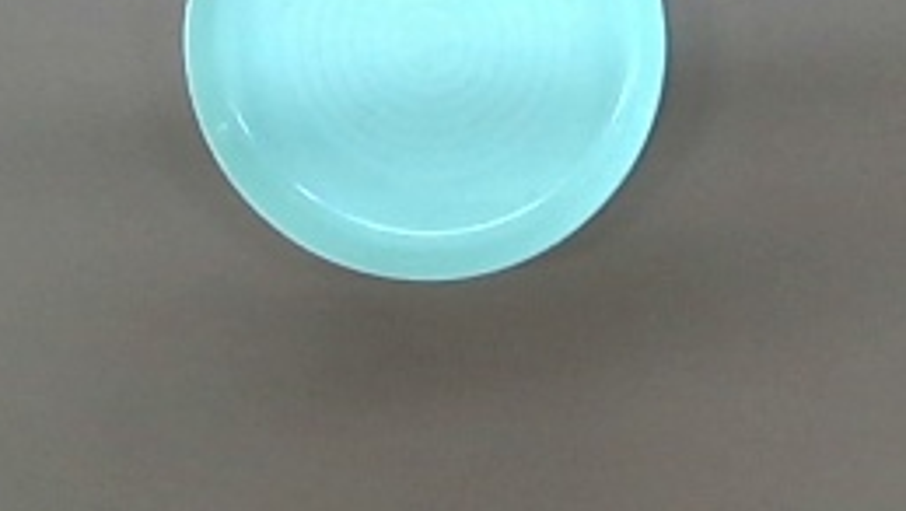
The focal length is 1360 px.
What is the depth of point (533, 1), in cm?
53.2
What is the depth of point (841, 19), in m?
0.535
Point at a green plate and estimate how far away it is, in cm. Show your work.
Pixel: (428, 8)
Edges: (187, 43), (662, 43)
Span in pixels = 662 − 187 = 475 px
Real span ≈ 18.4 cm
Depth = focal length × real span ÷ span in pixels = 1360 × 18.4 ÷ 475 = 52.7 cm
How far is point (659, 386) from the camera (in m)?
0.563
